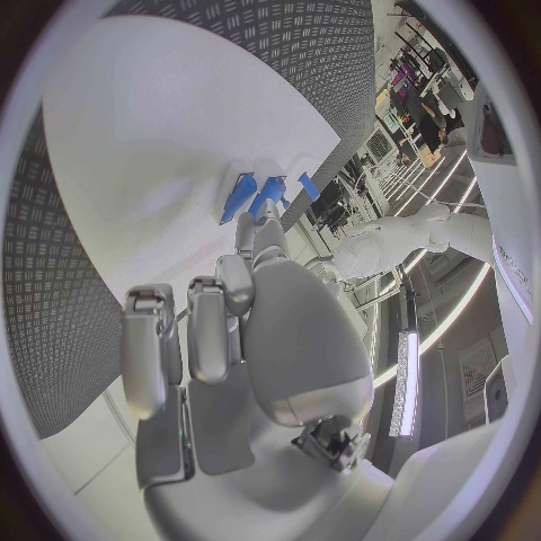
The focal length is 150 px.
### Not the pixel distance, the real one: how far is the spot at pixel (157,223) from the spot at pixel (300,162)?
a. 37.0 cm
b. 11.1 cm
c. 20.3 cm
c

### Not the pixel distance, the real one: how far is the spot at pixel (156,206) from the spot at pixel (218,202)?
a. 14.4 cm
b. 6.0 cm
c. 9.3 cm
b

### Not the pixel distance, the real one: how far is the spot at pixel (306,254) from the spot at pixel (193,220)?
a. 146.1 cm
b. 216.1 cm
a

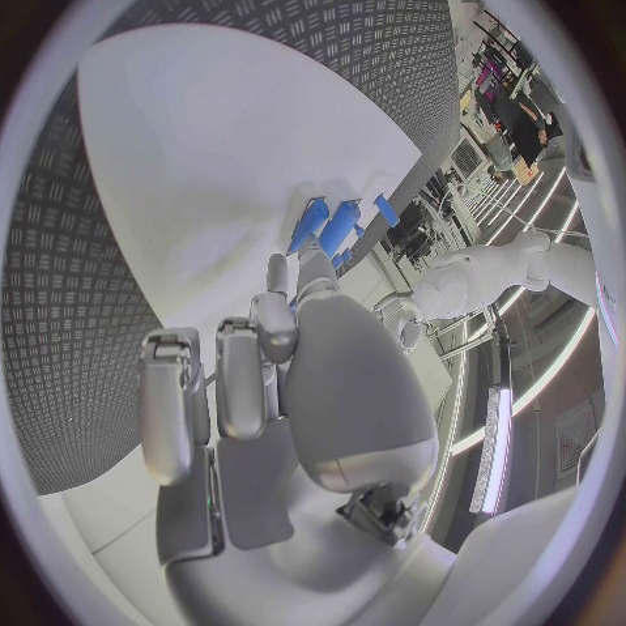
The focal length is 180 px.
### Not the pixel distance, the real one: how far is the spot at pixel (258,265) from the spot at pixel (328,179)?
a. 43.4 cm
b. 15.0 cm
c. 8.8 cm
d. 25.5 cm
c

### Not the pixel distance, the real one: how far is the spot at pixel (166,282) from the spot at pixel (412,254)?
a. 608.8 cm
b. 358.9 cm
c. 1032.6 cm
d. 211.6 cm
d

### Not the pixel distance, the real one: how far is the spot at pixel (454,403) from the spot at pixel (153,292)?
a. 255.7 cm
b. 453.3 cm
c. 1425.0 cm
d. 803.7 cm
a

